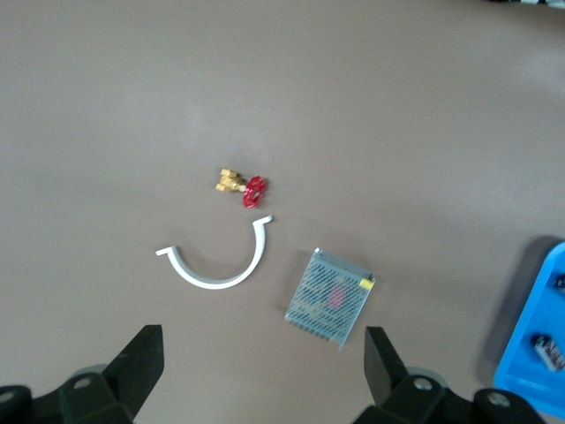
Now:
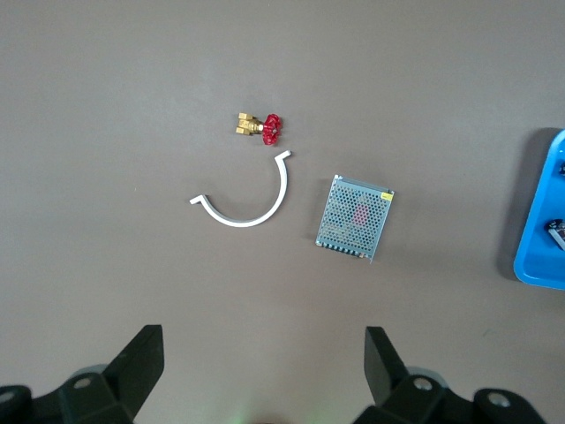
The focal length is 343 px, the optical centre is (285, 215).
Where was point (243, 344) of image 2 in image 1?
[193, 408]
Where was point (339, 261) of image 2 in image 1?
[307, 341]
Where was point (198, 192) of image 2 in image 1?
[168, 241]
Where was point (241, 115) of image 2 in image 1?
[224, 171]
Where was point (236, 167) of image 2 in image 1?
[212, 222]
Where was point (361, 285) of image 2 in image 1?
[327, 368]
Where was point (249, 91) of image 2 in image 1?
[237, 146]
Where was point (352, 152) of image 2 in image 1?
[338, 227]
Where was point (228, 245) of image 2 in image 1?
[192, 302]
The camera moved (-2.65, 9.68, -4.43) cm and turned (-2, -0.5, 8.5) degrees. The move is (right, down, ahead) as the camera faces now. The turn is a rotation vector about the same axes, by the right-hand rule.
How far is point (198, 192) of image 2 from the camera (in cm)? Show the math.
Match in image 1: (168, 241)
Lens distortion: small
With the camera's turn undone = (168, 241) rotated by (2, 0.5, -8.5) degrees = (176, 246)
Parallax in y = 246 - 192 = 54 px
Pixels from centre = 246 - 215 = 31 px
Depth = (focal length * move down - pixels from centre * move ahead) / parallax = (343 * 9.68 - 31 * (-4.43)) / 54 = (3320.24 - (-137.33)) / 54 = 3457.57 / 54 = 64.0 cm
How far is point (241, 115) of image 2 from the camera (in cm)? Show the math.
Match in image 1: (224, 171)
Lens distortion: small
With the camera's turn undone = (224, 171) rotated by (2, 0.5, -8.5) degrees = (220, 168)
Parallax in y = 168 - 115 = 53 px
Pixels from centre = 168 - 215 = -47 px
Depth = (focal length * move down - pixels from centre * move ahead) / parallax = (343 * 9.68 - (-47) * (-4.43)) / 53 = (3320.24 - 208.21) / 53 = 3112.03 / 53 = 58.7 cm
